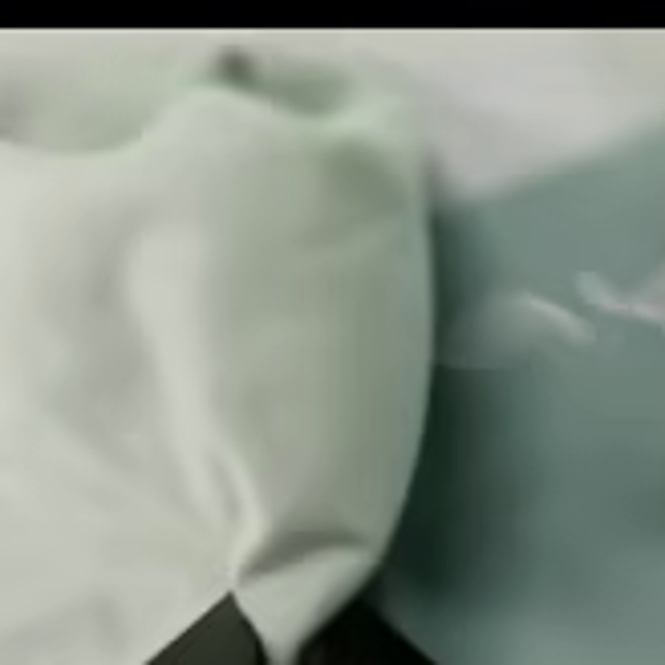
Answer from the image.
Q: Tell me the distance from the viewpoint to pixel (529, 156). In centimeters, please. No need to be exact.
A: 13 cm
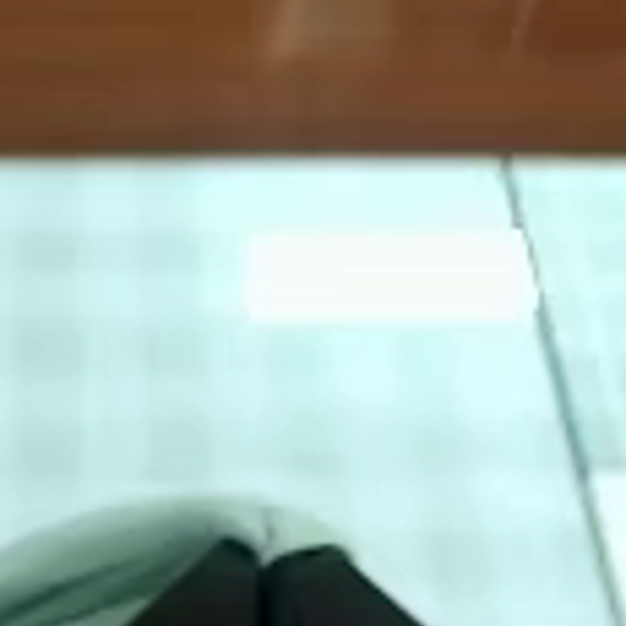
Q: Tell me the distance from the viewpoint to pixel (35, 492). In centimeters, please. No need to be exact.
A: 61 cm
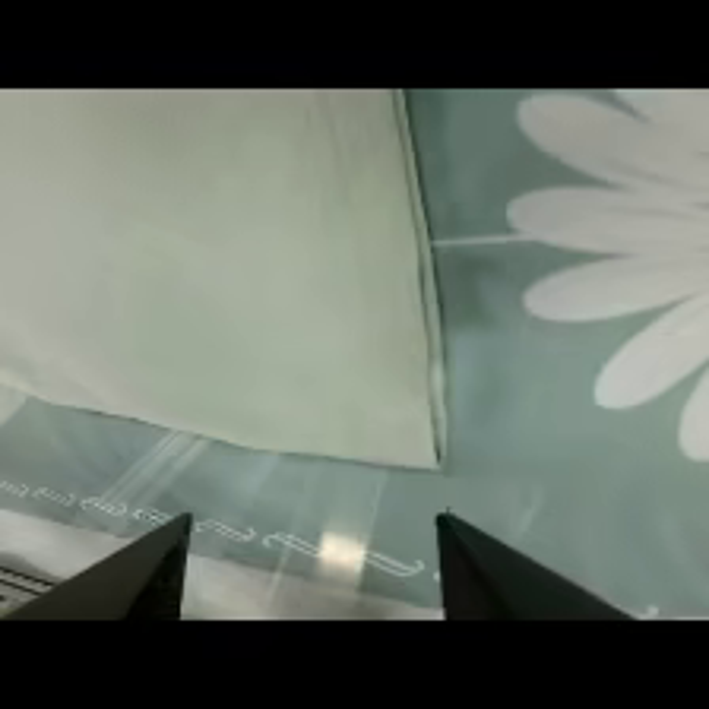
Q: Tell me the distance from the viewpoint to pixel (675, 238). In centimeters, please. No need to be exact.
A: 14 cm
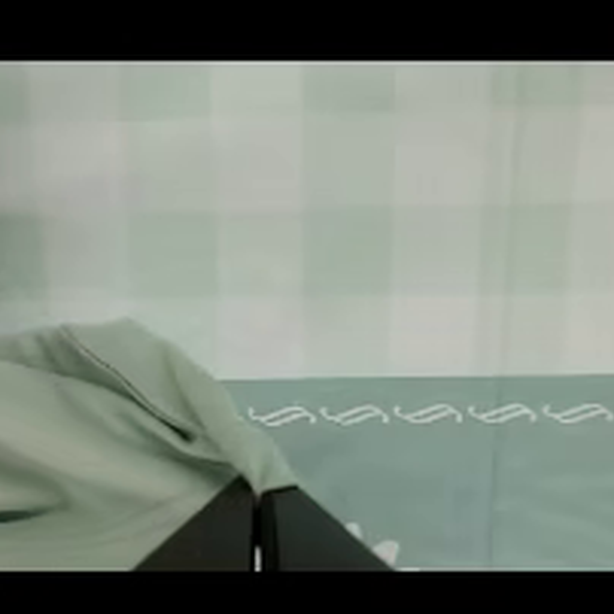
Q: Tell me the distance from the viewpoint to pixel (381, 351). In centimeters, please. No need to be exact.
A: 34 cm
